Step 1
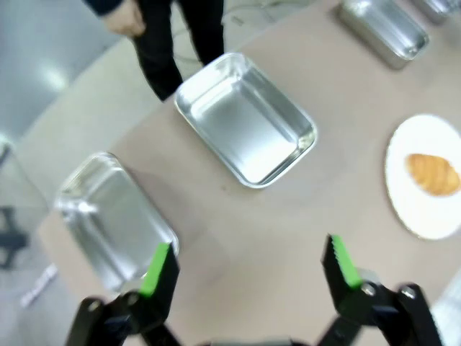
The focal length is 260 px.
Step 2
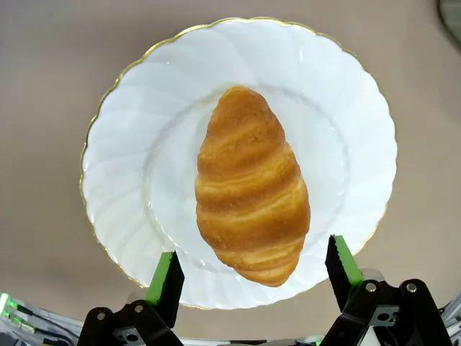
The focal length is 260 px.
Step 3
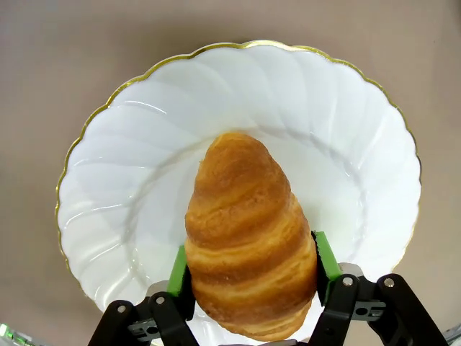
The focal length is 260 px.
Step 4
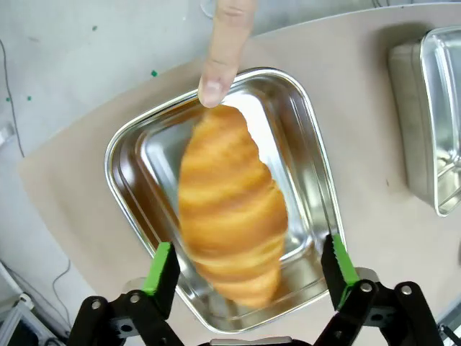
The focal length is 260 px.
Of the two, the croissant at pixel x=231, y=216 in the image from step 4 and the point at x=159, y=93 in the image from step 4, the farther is the point at x=159, y=93 in the image from step 4.
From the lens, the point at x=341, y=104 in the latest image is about 8.1 inches away.
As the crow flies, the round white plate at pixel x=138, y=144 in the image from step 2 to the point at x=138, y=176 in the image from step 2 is 0.8 inches.
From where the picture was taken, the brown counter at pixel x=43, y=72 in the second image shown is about 4.9 inches away.
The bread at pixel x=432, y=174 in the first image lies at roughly 13.3 inches from the camera.
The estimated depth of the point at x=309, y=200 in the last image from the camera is 8.3 inches.
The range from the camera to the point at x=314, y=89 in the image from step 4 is 7.8 inches.
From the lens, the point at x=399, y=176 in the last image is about 9.5 inches away.
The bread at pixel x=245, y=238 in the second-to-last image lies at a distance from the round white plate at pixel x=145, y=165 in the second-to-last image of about 2.2 inches.
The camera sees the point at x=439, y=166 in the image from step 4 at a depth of 9.8 inches.
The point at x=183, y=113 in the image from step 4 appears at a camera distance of 7.0 inches.
